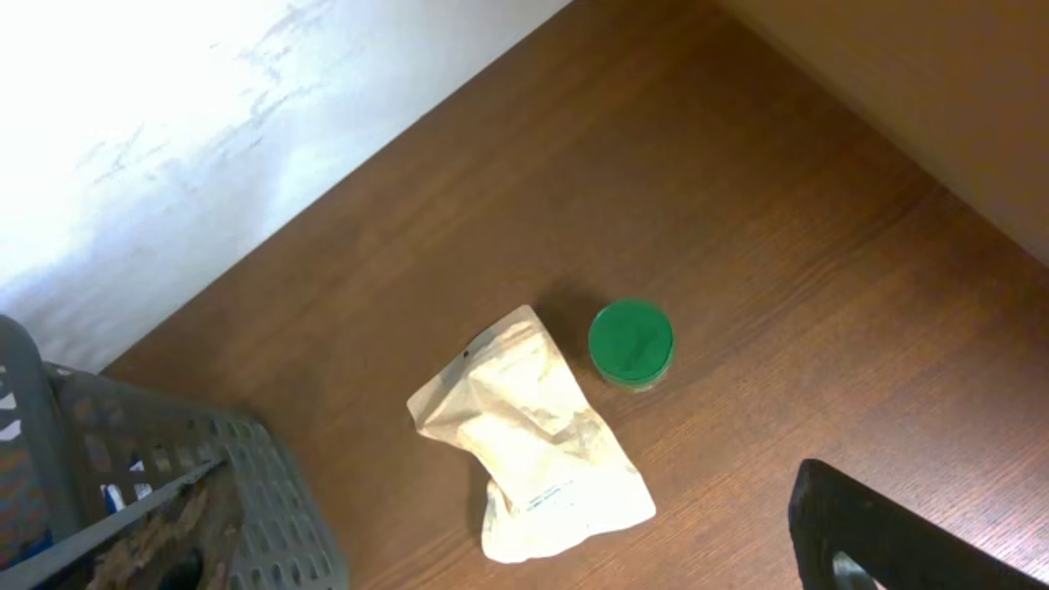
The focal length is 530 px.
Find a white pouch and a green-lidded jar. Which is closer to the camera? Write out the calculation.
White pouch: at (500, 403), depth ~ 47.1 cm
Green-lidded jar: at (631, 333), depth ~ 41.6 cm
Comparison: 41.6 < 47.1
Closer to the camera: green-lidded jar
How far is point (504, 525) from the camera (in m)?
0.443
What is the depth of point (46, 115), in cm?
39.7
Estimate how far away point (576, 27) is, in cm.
61.0
